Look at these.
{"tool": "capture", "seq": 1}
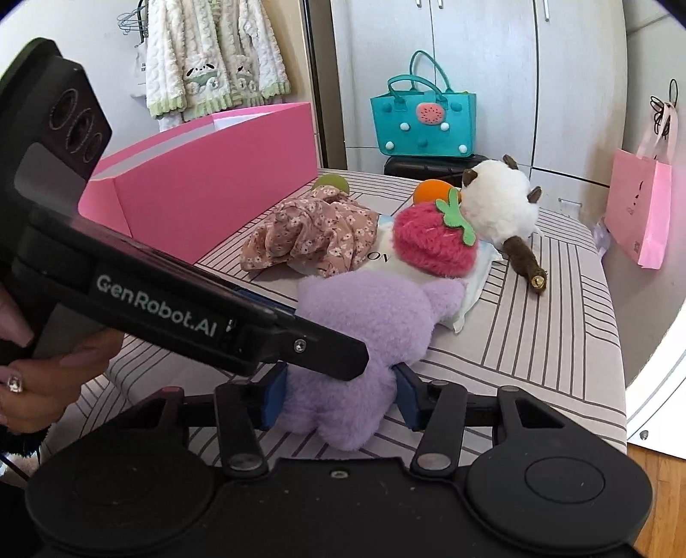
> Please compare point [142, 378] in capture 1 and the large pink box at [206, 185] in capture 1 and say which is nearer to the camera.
point [142, 378] in capture 1
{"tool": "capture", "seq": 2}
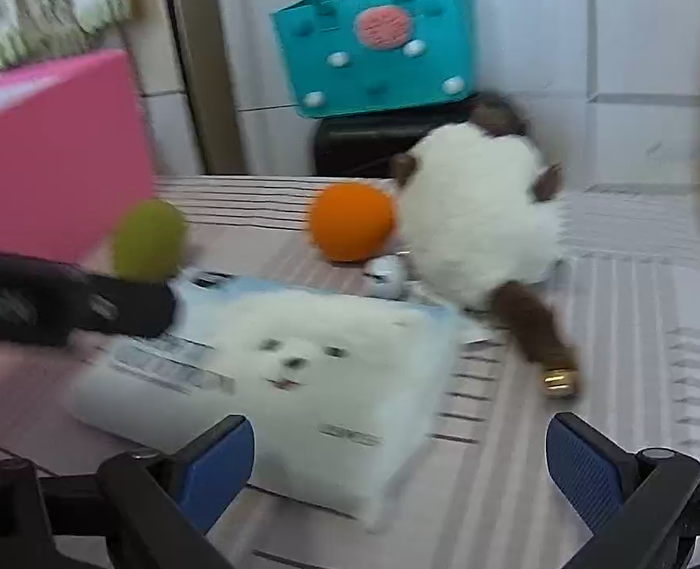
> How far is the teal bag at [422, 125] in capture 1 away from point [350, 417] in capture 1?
approx. 88.5 centimeters
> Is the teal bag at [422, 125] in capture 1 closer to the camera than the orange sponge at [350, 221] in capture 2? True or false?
false
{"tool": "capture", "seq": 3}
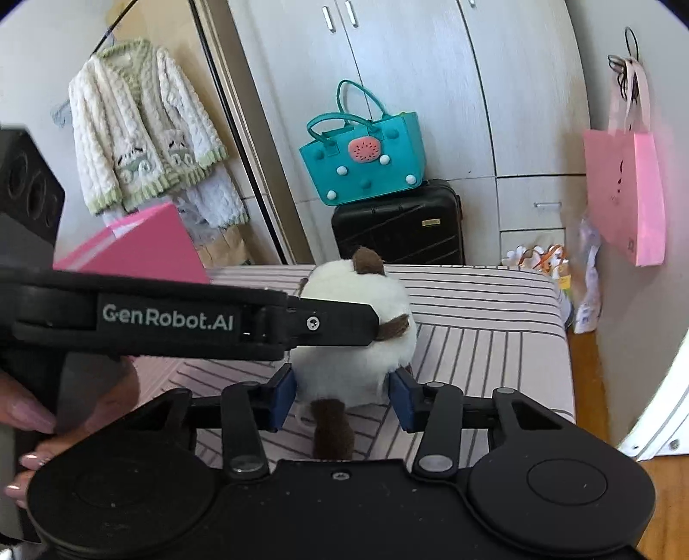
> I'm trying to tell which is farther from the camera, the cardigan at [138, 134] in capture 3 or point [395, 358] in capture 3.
the cardigan at [138, 134] in capture 3
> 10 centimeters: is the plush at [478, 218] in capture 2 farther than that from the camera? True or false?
true
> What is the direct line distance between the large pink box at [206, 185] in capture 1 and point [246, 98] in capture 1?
approx. 96.4 centimeters
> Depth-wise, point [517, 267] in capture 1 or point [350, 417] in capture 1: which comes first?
point [350, 417] in capture 1
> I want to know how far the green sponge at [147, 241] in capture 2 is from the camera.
approx. 28.7 centimeters
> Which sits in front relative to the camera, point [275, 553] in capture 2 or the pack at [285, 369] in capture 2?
point [275, 553] in capture 2
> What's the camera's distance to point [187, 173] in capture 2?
approx. 136.1 centimeters
